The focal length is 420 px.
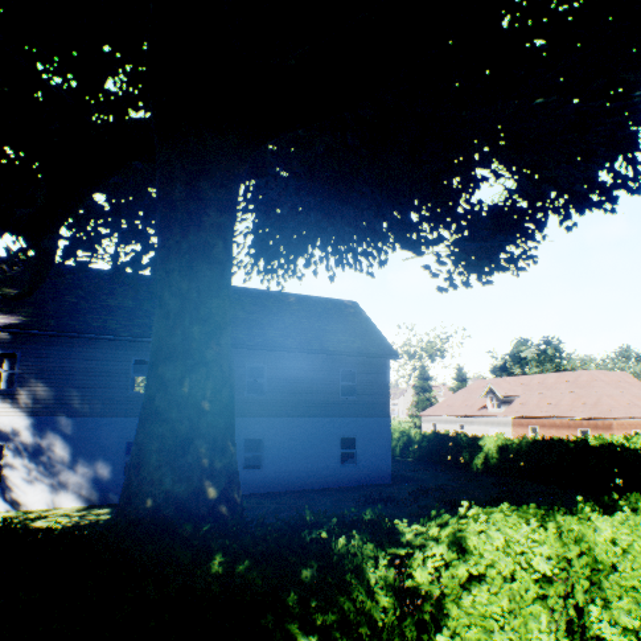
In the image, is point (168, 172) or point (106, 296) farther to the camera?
point (106, 296)

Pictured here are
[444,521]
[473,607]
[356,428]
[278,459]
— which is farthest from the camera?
[356,428]

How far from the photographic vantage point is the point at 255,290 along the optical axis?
87.9 ft

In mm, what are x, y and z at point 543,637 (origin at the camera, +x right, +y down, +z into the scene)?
(2832, 4023, 5067)

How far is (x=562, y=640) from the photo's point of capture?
5335mm

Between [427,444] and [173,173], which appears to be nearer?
[173,173]

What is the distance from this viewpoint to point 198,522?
7486 millimetres

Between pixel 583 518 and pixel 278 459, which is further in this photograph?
pixel 278 459

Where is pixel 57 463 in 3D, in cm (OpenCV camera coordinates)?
(-1042, 570, 1707)

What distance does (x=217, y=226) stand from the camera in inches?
340

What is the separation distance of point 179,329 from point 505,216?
9.72 meters

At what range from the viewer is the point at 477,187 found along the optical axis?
37.7ft

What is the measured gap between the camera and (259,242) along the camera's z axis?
14.6 m

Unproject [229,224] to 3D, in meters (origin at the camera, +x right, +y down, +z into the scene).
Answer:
(-1.85, -1.96, 8.85)

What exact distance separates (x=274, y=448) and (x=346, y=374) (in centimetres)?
925

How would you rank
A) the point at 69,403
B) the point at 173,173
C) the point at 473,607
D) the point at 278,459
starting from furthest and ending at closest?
the point at 278,459 > the point at 69,403 > the point at 173,173 > the point at 473,607

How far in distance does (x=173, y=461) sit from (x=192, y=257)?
3.90m

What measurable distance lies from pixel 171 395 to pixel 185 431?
0.73m

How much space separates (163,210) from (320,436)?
604 inches

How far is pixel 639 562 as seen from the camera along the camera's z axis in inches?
233

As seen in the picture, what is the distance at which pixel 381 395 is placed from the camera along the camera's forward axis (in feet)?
75.9

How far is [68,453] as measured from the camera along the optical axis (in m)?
17.3

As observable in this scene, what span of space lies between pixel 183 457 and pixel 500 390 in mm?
40930
